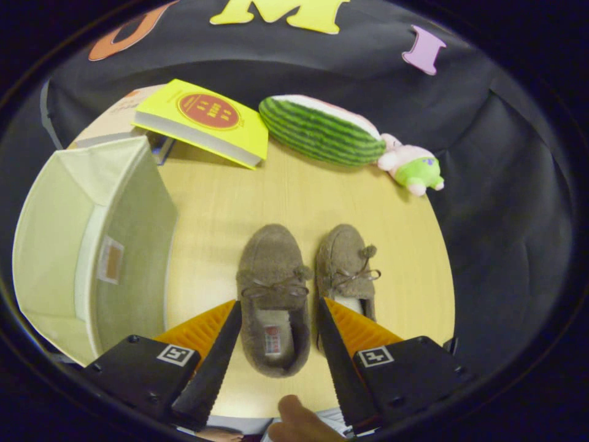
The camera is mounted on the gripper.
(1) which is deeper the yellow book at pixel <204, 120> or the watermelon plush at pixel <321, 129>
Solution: The watermelon plush is the farther one.
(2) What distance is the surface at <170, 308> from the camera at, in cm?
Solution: I'd estimate 21.3 cm.
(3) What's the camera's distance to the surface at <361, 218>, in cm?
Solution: Depth: 39.2 cm.
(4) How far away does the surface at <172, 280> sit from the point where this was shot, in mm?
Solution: The surface at <172, 280> sits about 234 mm away.
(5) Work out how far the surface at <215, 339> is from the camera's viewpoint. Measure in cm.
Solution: Its depth is about 8.4 cm.
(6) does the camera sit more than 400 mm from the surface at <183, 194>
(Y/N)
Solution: N
